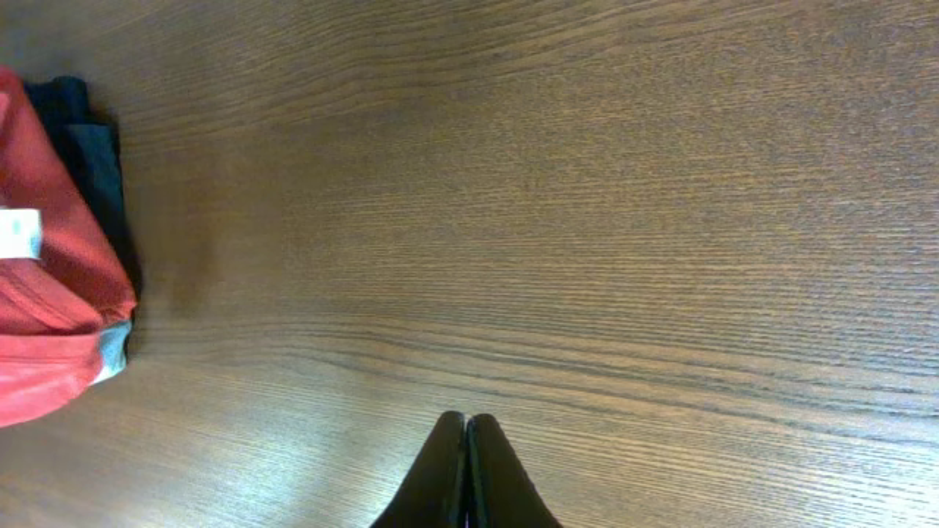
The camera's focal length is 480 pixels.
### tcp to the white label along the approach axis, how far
7.9in.

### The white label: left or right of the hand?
Left.

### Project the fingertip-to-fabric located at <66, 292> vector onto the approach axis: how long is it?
8.1in.

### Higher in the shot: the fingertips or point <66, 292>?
Point <66, 292>.

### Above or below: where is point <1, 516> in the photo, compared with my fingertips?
Below.

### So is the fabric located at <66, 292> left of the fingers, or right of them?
Left.

